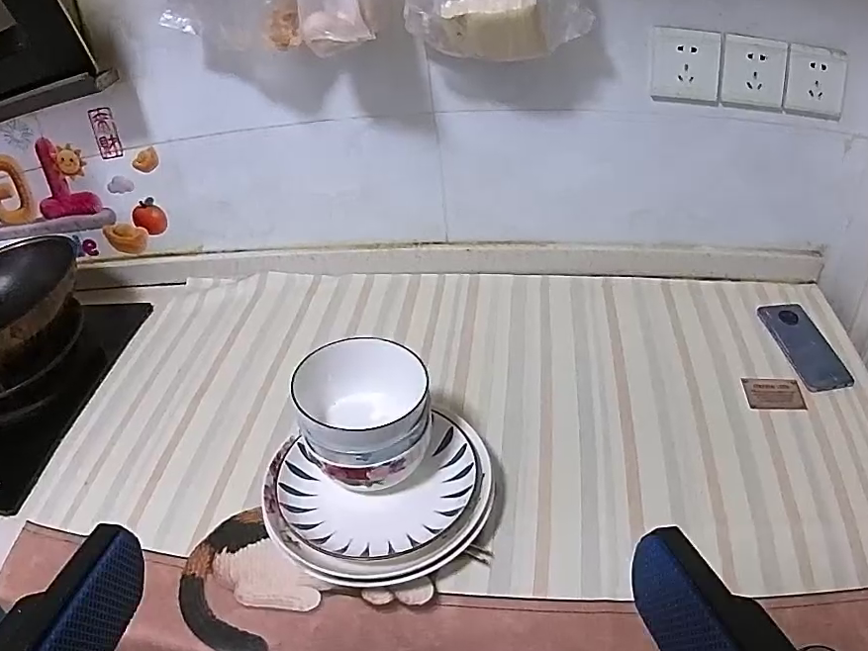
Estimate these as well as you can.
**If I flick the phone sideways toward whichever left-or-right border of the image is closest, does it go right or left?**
right

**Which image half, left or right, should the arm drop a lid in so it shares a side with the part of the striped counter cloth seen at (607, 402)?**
right

